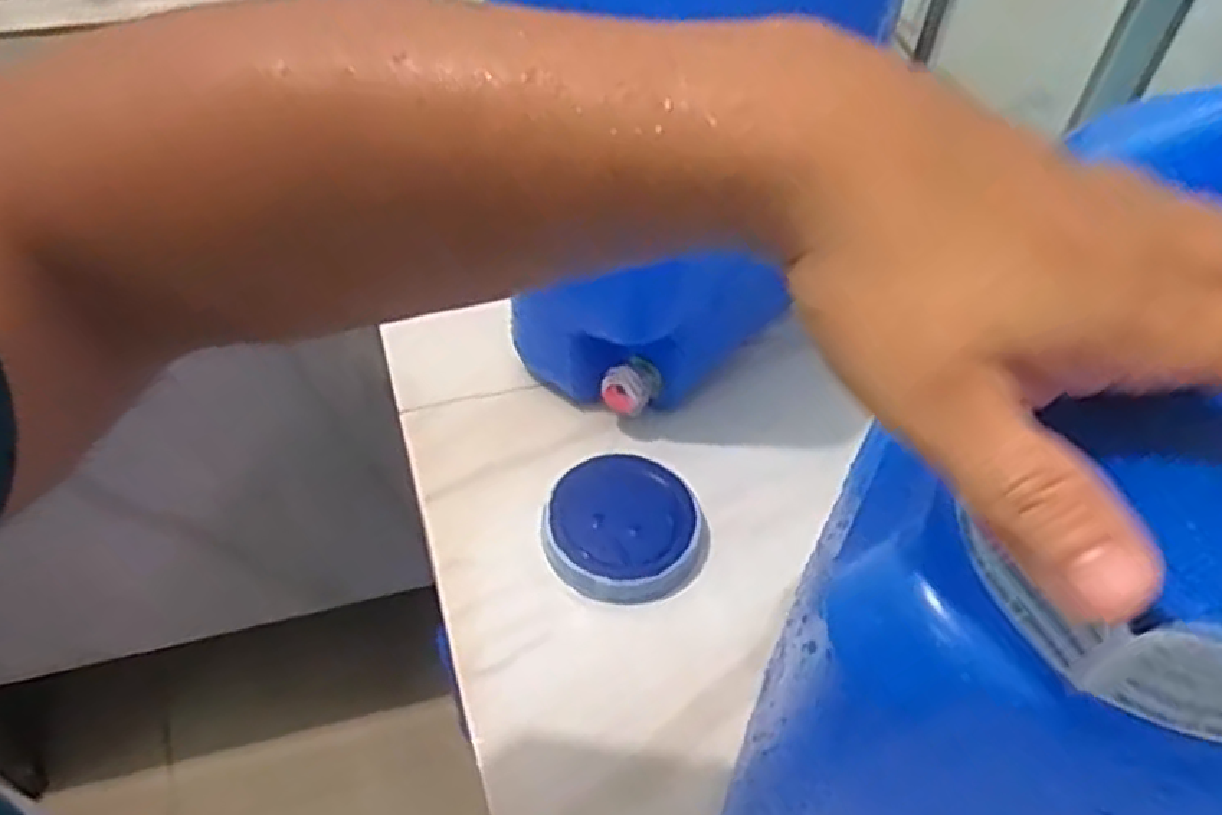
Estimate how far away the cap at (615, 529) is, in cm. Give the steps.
Endpoints: (541, 528), (707, 528)
Actual size ≈ 12.8 cm
Size in the image = 707 - 541 = 166 px
Focal length ≈ 920 px
Depth = focal length * actual size / size in the image = 920 * 12.8 / 166 = 70.9 cm
